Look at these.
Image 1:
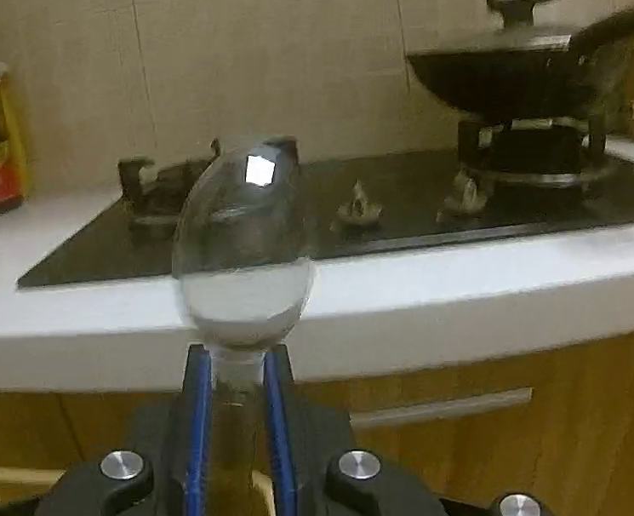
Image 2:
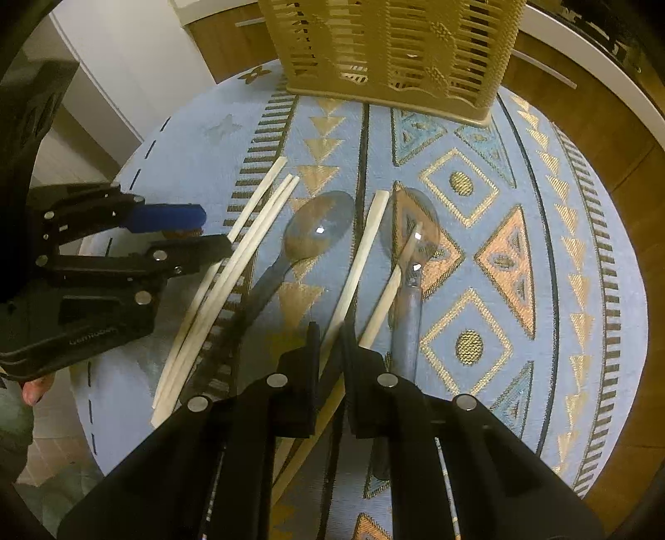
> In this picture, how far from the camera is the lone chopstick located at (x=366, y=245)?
14.4 centimetres
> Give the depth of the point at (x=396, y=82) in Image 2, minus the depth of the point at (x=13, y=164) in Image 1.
-62.7 centimetres
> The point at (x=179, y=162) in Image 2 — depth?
19.5 centimetres
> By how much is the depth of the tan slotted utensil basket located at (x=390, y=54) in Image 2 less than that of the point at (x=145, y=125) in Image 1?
74.3 centimetres
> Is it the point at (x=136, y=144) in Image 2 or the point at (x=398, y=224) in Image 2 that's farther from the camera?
the point at (x=136, y=144) in Image 2
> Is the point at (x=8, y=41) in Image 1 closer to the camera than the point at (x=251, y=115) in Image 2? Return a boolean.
false
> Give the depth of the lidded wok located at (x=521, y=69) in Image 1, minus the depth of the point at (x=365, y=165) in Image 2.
35.1 centimetres
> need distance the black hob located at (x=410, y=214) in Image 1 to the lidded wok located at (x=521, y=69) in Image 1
21.1 centimetres
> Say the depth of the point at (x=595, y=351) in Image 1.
37.9 centimetres
